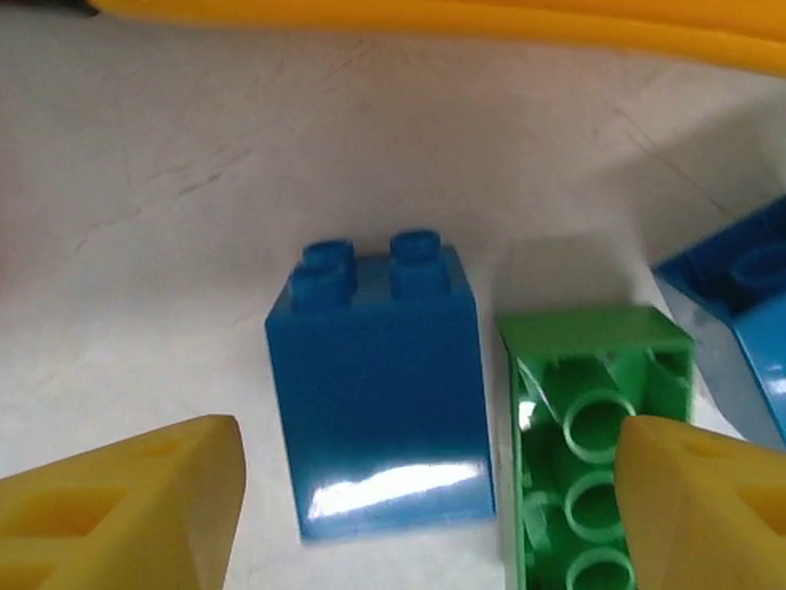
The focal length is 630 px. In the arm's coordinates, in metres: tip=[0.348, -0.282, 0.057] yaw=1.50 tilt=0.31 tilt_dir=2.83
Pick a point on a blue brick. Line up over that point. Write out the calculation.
Blue brick: pixel (379, 387)
Where the gripper would land: (428, 439)
Offset right in the image ≈ -0.007 m
Offset up in the image ≈ 0.009 m
Image right, in the arm's axes = (cos(yaw), sin(yaw)) = (cos(1.50), sin(1.50)) = (0.071, 0.997)
Image up, in the arm's axes = (-sin(yaw), cos(yaw)) = (-0.997, 0.071)
Move = offset right × image right + offset up × image up = -0.007 × (0.071, 0.997) + 0.009 × (-0.997, 0.071) = (-0.009, -0.006) m
New position = tip + move = (0.348, -0.282) + (-0.009, -0.006) = (0.339, -0.288) m
Length of the move = √((-0.009)² + (-0.006)²) = 0.011 m
Lined up before moving (within 0.02 m)? 0.011 < 0.02, so yes
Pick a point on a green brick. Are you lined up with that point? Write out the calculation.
Green brick: pixel (587, 451)
Where the gripper would land: (428, 439)
Offset right in the image ≈ 0.029 m
Offset up in the image ≈ -0.009 m
Image right, in the arm's axes = (cos(yaw), sin(yaw)) = (cos(1.50), sin(1.50)) = (0.071, 0.997)
Image up, in the arm's axes = (-sin(yaw), cos(yaw)) = (-0.997, 0.071)
Move = offset right × image right + offset up × image up = 0.029 × (0.071, 0.997) + (-0.009) × (-0.997, 0.071) = (0.011, 0.028) m
New position = tip + move = (0.348, -0.282) + (0.011, 0.028) = (0.359, -0.254) m
Length of the move = √(0.011² + 0.028²) = 0.030 m
Lined up (within 0.02 m)? 0.030 ≥ 0.02, so no
